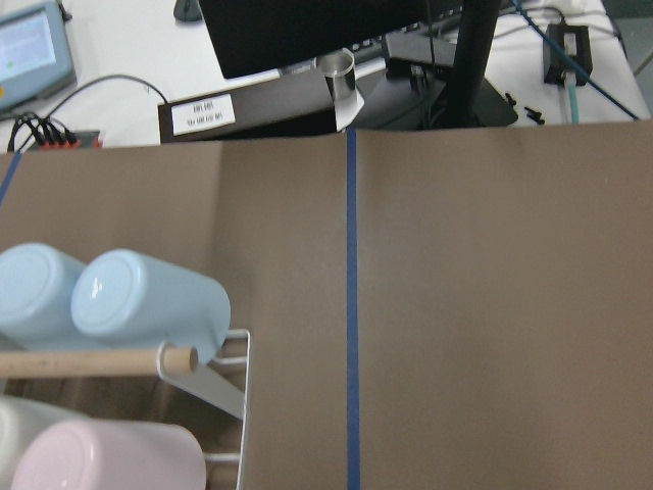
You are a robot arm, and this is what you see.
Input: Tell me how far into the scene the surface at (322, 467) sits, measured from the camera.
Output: 37.1 cm
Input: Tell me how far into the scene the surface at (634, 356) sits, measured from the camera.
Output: 39.0 cm
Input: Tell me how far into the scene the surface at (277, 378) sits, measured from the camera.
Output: 40.8 cm
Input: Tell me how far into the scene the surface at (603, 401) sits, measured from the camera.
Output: 37.6 cm
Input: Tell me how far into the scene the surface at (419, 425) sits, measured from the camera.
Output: 38.0 cm
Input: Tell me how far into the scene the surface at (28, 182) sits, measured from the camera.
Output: 53.9 cm
